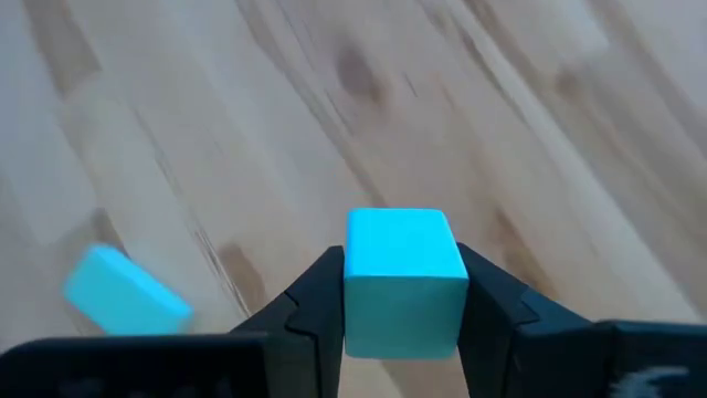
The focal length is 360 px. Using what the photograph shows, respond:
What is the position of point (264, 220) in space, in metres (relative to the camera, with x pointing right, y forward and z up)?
(-0.049, 0.184, -0.010)

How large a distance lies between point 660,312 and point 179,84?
262mm

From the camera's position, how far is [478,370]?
71 mm

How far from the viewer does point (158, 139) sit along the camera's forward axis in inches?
7.65

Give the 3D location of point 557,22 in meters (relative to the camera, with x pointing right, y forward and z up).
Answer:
(0.096, 0.174, 0.087)

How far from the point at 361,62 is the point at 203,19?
93 mm

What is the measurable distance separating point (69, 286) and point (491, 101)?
9.05 inches

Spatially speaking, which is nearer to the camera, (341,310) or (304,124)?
(341,310)

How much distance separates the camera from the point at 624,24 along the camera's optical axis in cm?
17.0

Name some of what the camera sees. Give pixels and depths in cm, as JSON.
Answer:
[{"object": "teal block", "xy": [400, 281], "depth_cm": 8.1}]

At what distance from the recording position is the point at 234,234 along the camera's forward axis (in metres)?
0.18

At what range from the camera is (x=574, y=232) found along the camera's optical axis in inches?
6.52

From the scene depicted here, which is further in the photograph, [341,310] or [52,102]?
[52,102]

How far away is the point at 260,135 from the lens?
0.616 feet

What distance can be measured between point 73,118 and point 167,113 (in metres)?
0.06

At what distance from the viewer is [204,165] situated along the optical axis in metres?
0.19

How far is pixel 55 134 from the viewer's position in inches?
7.97
